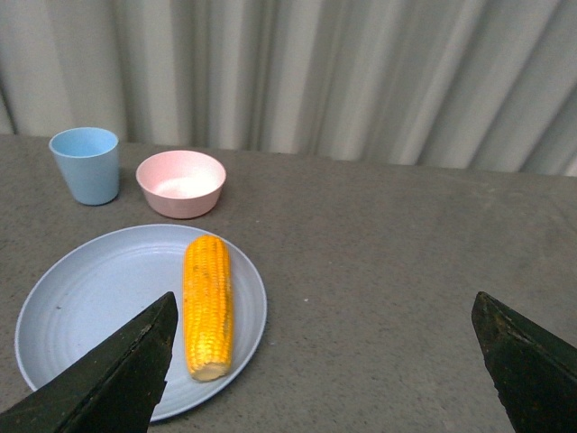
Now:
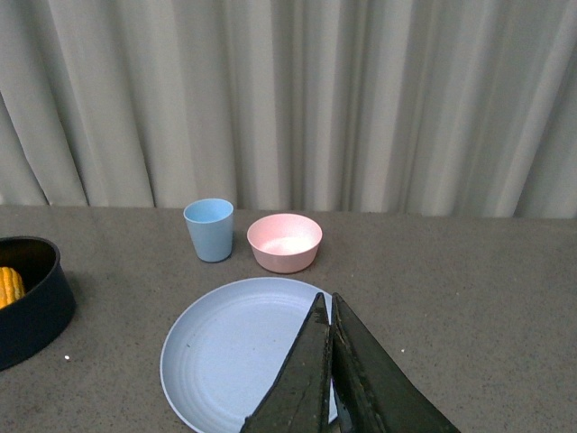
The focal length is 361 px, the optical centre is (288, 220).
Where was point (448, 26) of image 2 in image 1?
out of view
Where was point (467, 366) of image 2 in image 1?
[366, 313]
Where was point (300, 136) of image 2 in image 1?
[203, 60]
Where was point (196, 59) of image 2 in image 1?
out of view
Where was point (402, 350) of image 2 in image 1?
[305, 299]
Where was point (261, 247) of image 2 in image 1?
[154, 189]
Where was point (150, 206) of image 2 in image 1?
[7, 132]
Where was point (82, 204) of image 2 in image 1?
out of view
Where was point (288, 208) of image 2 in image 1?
[189, 144]
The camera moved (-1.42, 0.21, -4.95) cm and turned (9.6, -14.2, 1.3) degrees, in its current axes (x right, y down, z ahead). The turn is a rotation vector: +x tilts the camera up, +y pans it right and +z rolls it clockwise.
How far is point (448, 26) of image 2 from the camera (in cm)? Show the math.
Same point in image 1: out of view, so can't triangulate
Estimated depth ≈ 57.6 cm
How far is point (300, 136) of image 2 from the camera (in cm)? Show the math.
Same point in image 1: (203, 60)
Lens distortion: small
With the camera's turn undone = (203, 60) rotated by (-9.6, 14.2, -1.3) degrees = (294, 132)
Shift in x = 294 - 300 = -6 px, too small to triangulate
Estimated depth ≈ 68.8 cm
